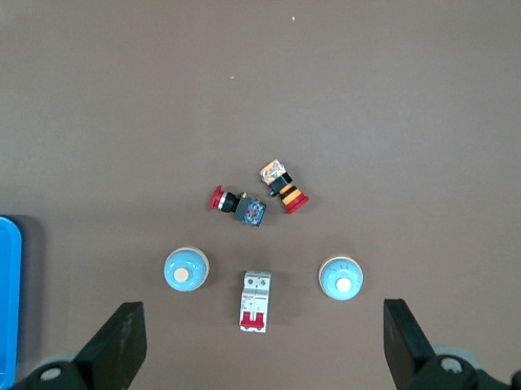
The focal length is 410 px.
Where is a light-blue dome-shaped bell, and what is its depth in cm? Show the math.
Location: (187, 265)
Endpoints: (165, 269), (208, 269)
Size in pixels = 208 - 165 = 43 px
Physical size ≈ 6.0 cm
Distance = focal length · physical size / size in pixels = 410 · 6.0 / 43 = 57.2 cm
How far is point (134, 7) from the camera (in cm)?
61.1
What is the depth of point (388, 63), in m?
0.610
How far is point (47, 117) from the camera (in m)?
0.609
